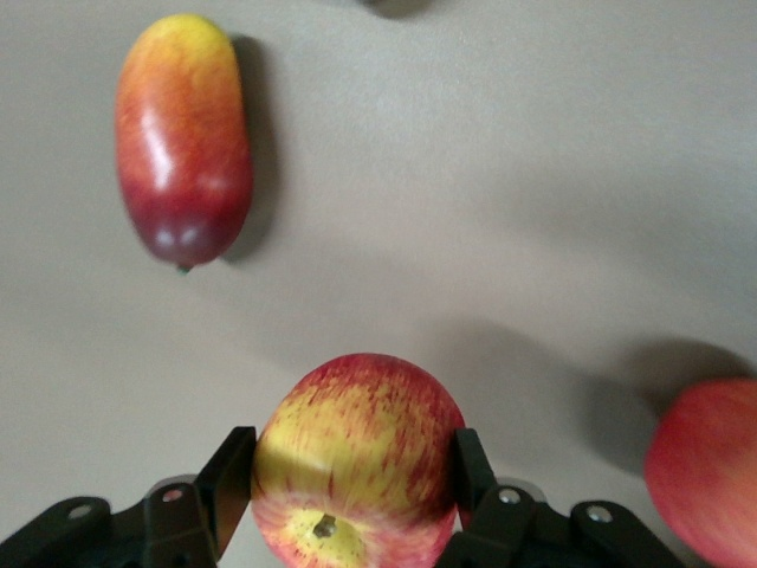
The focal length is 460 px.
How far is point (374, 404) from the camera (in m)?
0.14
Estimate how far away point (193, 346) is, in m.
0.31
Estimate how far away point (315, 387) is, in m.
0.15
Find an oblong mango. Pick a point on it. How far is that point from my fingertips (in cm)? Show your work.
Where the fingertips would meet: at (353, 462), depth ≈ 16.4 cm
Oblong mango: at (183, 135), depth ≈ 20.3 cm
Ahead = object depth - fingertip depth = 20.3 - 16.4 = 3.9 cm
Right of the fingertips ≈ -7.8 cm
Down from the fingertips ≈ -13.1 cm
Total distance = √(ahead² + right² + down²) = √(3.9² + (-7.8)² + (-13.1)²) = 15.7 cm
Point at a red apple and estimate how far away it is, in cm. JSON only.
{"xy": [710, 468], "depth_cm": 17.0}
